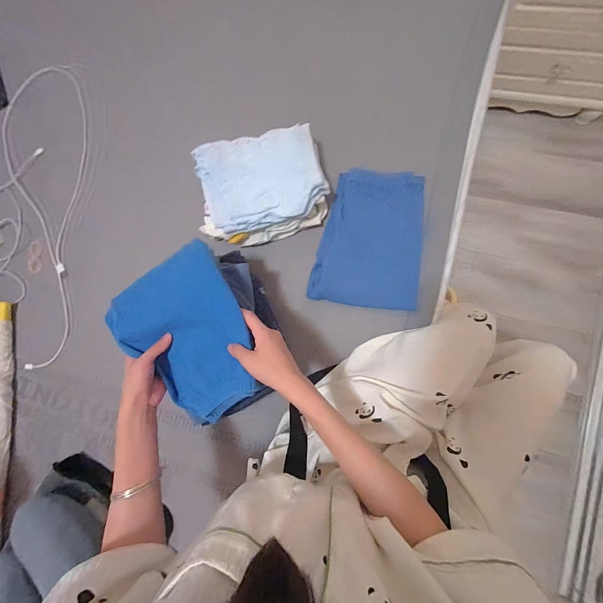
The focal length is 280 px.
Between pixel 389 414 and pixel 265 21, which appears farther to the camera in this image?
pixel 265 21

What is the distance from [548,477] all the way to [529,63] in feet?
4.169

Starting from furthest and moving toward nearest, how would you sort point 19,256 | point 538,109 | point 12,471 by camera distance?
point 538,109
point 19,256
point 12,471

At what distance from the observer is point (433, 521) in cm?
29.3

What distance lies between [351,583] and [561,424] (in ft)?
3.535

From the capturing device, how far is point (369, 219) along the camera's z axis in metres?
0.532

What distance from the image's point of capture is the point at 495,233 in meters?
1.034

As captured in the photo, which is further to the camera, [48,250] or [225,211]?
[48,250]

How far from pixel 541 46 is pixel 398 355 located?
97.3 centimetres

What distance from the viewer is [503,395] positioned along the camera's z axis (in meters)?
0.462

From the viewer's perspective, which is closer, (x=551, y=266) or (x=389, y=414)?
(x=389, y=414)

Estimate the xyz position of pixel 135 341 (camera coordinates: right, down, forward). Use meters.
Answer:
(-0.242, 0.059, 0.403)

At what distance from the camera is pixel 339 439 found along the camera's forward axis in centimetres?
32.3

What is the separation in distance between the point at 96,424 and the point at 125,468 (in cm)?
35.1

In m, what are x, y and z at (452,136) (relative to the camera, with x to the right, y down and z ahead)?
(0.305, -0.333, 0.555)

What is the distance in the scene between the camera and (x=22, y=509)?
48.6 centimetres

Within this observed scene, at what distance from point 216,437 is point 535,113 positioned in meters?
1.374

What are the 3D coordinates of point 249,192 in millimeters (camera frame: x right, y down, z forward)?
(-102, -213, 541)

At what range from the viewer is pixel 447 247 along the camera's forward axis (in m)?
0.533

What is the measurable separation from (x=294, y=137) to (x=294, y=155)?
37 millimetres

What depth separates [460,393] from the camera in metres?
0.478

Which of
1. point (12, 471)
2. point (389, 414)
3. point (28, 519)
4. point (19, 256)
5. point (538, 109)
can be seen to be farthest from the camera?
point (538, 109)

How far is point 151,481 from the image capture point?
0.358 metres
